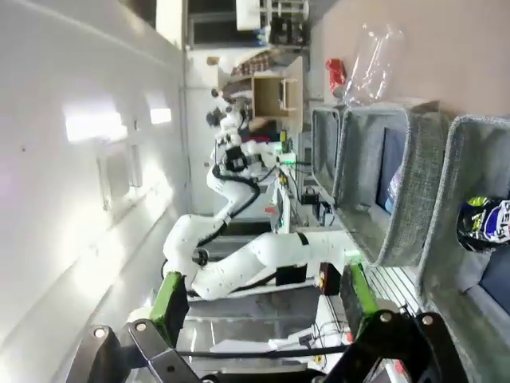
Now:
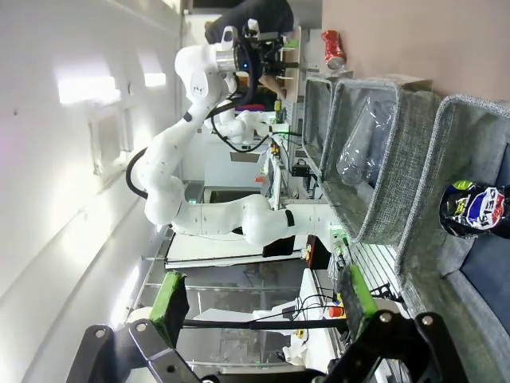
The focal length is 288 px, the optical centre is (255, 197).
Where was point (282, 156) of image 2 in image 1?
[290, 186]
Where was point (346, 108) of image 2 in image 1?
[355, 135]
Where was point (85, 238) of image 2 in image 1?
[96, 274]
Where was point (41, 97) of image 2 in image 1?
[49, 133]
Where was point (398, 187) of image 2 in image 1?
[414, 209]
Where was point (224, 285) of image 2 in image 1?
[237, 315]
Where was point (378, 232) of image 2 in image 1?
[397, 255]
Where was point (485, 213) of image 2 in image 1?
[502, 226]
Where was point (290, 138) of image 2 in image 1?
[298, 167]
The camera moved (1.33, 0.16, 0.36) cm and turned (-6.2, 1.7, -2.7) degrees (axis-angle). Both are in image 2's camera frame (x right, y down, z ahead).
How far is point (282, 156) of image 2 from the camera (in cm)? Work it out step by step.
Match in image 1: (290, 186)
Lens distortion: small
Without the rotation = (290, 186) rotated by (6.2, -1.7, 2.7) degrees = (283, 156)
Parallax in x = 283 - 282 = 1 px, too small to triangulate
Estimated depth ≈ 262.5 cm
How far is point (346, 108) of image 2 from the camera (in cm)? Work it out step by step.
Match in image 1: (355, 135)
Lens distortion: too large to triangulate
Estimated depth ≈ 56.8 cm
